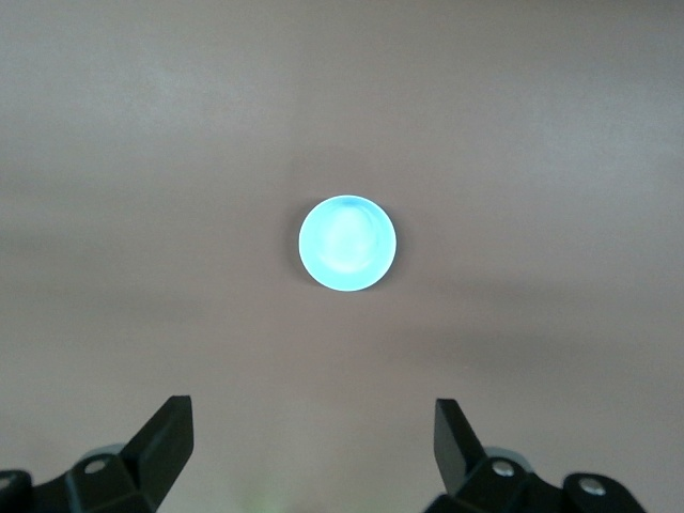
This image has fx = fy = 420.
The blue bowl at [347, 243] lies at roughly 21.4 inches from the camera.
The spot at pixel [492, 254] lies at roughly 21.5 inches from the camera.
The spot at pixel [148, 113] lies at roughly 20.4 inches from the camera.
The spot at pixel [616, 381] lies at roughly 22.6 inches from the camera.
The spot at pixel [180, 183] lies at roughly 21.0 inches from the camera.
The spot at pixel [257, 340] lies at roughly 22.6 inches from the camera.
